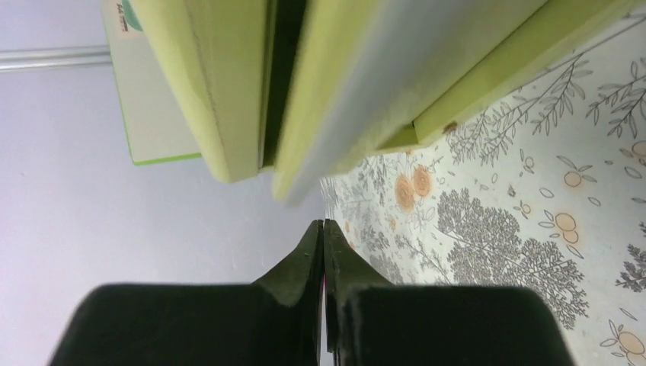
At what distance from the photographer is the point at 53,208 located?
0.662 meters

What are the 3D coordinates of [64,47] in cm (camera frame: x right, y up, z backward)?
(-52.0, 27.6, -64.7)

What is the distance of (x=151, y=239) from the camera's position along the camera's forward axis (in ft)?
2.328

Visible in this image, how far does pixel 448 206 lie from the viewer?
27.2cm

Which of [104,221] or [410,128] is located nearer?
[410,128]

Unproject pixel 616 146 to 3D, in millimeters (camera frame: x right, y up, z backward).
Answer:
(128, 18, -144)

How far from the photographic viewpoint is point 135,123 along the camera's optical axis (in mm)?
480

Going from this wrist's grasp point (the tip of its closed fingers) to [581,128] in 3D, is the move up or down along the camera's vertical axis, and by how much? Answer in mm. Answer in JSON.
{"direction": "up", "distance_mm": 46}

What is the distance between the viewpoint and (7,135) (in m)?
0.640

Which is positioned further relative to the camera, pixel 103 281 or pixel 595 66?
pixel 103 281

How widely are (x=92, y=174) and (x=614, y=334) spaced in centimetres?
82.1

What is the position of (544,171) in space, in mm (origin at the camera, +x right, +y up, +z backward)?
(120, 9, -180)

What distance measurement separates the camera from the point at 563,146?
0.550 ft

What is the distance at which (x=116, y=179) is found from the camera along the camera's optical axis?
690 mm

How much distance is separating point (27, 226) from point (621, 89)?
89.2cm

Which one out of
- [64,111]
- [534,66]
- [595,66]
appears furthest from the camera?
[64,111]

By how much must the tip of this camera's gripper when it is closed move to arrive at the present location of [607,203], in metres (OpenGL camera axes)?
(0.132, 0.011, -0.002)

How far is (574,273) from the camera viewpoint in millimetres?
173

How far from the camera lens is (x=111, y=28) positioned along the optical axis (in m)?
0.468

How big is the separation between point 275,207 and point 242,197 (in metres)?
0.078

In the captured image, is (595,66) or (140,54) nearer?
(595,66)

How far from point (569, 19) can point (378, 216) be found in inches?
12.02

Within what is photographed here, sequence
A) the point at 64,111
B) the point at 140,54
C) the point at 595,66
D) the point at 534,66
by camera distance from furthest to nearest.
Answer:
1. the point at 64,111
2. the point at 140,54
3. the point at 534,66
4. the point at 595,66

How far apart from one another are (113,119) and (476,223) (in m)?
0.734

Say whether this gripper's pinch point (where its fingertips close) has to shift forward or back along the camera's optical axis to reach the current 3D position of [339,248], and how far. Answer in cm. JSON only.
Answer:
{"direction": "back", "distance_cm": 4.4}

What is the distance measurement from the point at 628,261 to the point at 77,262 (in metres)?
0.846

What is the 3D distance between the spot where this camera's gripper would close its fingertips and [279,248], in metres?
0.651
